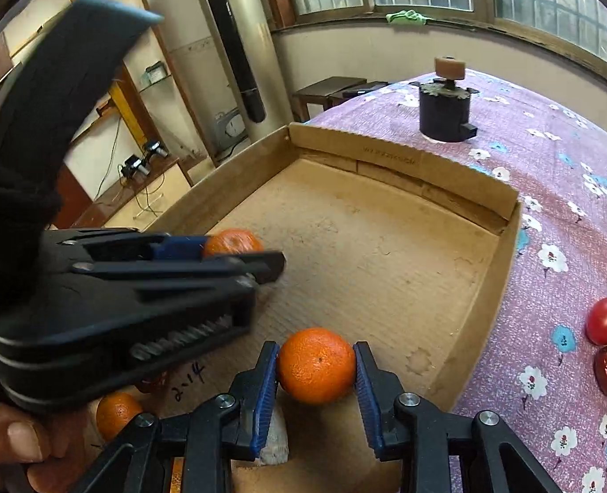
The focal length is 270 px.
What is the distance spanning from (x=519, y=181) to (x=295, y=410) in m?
0.254

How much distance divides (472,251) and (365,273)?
7.5 centimetres

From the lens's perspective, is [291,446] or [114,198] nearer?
[291,446]

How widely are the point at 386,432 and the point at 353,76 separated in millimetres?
1734

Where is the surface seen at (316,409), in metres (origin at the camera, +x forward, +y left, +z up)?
(0.113, -0.006, -0.077)

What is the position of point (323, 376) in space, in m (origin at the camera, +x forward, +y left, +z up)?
(0.095, -0.008, -0.049)

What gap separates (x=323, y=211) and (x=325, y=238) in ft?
0.093

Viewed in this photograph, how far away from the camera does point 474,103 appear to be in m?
0.312

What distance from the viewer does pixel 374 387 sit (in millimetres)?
80

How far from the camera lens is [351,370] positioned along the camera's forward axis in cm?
10.1

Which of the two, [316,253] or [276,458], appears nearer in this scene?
[276,458]

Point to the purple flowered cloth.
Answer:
(563, 196)

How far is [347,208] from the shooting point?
0.650 ft

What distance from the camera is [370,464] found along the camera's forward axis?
91 mm

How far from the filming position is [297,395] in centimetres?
9.6

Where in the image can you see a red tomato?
(605,326)

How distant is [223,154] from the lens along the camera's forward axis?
6.736 feet

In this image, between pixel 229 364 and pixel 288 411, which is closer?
pixel 288 411

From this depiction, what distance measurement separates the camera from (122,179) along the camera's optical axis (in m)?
1.498
